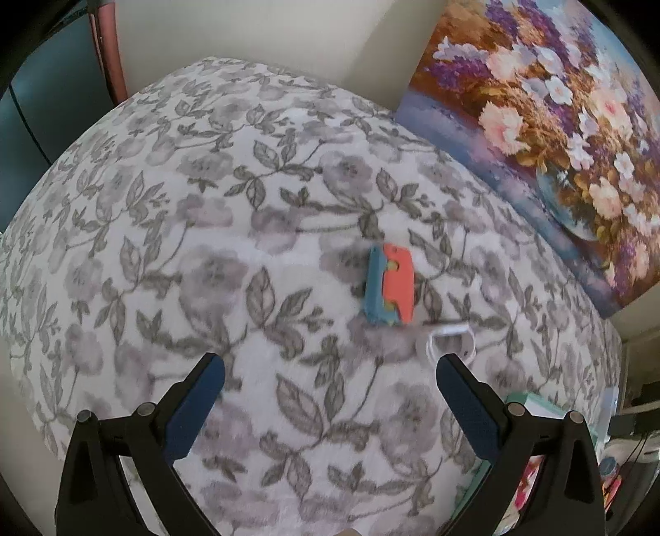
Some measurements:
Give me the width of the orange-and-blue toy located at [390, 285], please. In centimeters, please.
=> 4.3 cm
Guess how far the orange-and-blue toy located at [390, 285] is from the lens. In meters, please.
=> 0.209 m
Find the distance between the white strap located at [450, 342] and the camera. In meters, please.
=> 0.218 m
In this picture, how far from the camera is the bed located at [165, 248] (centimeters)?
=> 20.5 cm
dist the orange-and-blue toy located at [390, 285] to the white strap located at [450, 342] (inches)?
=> 3.4 in
